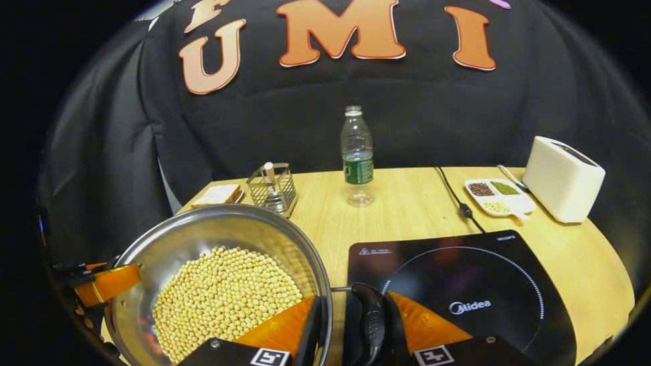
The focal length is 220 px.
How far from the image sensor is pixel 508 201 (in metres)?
0.35

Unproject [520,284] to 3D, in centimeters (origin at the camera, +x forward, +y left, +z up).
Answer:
(14.9, -23.6, -13.5)

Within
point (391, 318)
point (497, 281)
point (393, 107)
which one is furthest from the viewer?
point (393, 107)

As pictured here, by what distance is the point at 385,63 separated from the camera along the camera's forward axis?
1.665 feet

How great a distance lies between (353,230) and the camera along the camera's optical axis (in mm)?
386

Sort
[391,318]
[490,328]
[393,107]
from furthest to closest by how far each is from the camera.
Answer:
1. [393,107]
2. [490,328]
3. [391,318]

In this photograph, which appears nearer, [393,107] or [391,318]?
[391,318]

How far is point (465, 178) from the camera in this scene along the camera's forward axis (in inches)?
19.59

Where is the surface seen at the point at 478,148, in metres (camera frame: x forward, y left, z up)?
(0.582, -0.509, 0.150)

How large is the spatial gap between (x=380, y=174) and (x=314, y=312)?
0.53m

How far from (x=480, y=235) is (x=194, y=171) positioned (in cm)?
98.1

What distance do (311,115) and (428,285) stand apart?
1.910ft

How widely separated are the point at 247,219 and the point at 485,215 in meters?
0.44

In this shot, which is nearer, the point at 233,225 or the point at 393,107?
the point at 233,225

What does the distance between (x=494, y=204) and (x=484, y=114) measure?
382mm

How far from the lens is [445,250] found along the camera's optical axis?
0.803 feet

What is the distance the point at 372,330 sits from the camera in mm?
88

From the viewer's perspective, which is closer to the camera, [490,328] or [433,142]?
[490,328]

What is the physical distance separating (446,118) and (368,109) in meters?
0.24

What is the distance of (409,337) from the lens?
0.07 meters

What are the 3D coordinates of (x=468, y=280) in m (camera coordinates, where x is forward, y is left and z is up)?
(0.187, -0.168, -0.129)

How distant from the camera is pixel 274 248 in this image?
234 millimetres

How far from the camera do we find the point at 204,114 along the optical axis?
0.67 m
